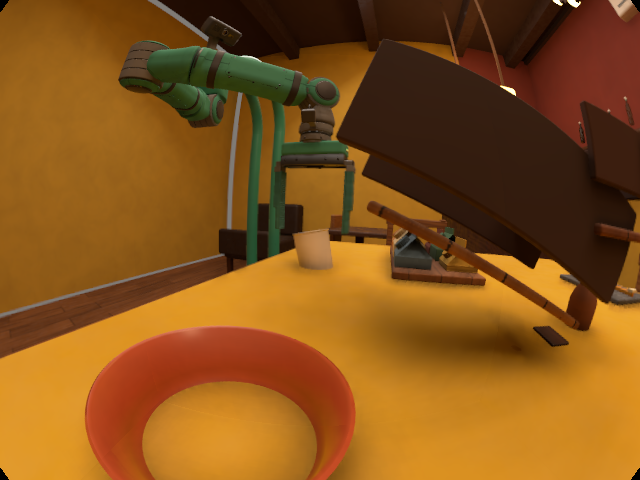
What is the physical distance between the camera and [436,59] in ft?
0.35

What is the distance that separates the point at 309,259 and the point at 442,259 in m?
0.27

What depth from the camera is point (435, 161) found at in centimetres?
11.9

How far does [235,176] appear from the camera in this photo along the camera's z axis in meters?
3.85

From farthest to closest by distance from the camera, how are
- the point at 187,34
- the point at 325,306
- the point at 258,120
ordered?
the point at 187,34 > the point at 258,120 > the point at 325,306

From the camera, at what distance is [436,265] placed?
45.0 centimetres

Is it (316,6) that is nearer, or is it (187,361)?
(187,361)

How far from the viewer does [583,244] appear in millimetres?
90

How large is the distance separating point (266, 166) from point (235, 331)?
12.551 ft

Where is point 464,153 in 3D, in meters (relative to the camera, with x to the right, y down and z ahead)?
(0.083, -0.050, 0.113)

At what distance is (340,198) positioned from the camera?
3385 millimetres

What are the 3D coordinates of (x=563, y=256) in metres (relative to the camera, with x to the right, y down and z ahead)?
(0.161, 0.011, 0.097)

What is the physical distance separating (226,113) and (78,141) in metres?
2.84

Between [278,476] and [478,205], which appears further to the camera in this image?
[478,205]

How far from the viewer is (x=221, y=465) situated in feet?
0.22

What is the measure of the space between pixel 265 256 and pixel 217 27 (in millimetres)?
2211

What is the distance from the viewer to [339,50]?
10.123ft

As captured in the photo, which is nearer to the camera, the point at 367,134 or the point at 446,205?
the point at 367,134

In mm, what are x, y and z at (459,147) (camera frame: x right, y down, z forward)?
(81, -53, 113)

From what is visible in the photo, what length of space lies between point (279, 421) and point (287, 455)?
2.5 cm

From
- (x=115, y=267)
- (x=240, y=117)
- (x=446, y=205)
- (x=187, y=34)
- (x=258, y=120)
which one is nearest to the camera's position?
(x=446, y=205)

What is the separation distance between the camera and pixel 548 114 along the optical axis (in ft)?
6.58

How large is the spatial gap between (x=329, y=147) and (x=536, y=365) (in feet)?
1.45
